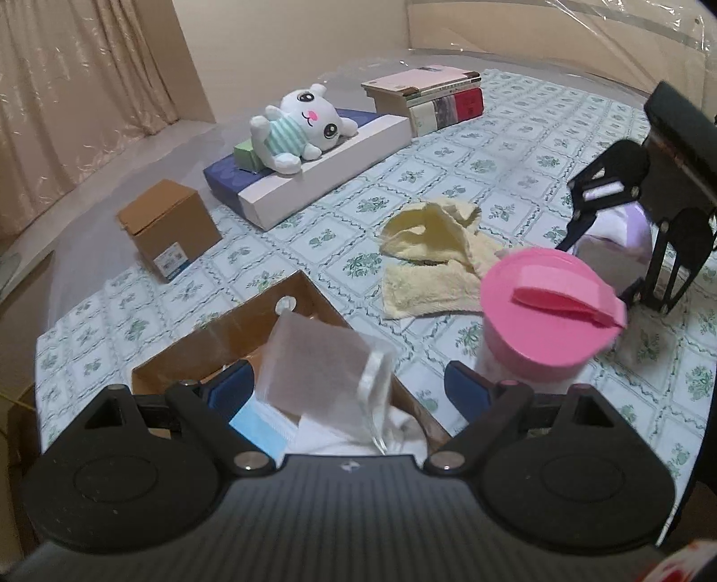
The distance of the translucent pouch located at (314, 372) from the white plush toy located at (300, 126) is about 40 centimeters.
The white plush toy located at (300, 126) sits 50 centimeters from the camera.
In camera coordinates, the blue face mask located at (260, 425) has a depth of 29 centimeters.
